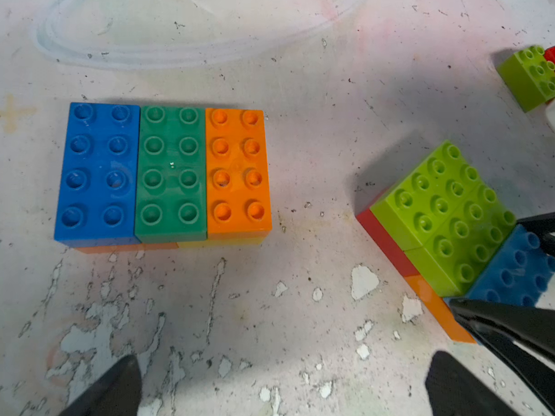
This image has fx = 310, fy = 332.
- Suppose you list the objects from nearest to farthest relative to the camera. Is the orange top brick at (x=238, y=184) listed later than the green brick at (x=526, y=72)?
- no
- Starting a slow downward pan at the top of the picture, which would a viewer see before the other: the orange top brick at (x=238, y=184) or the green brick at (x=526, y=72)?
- the green brick
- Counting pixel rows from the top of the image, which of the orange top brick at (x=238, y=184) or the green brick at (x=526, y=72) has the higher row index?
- the orange top brick
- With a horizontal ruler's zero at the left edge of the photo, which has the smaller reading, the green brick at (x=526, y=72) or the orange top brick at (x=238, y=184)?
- the orange top brick
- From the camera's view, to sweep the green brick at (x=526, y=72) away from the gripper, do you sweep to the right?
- yes
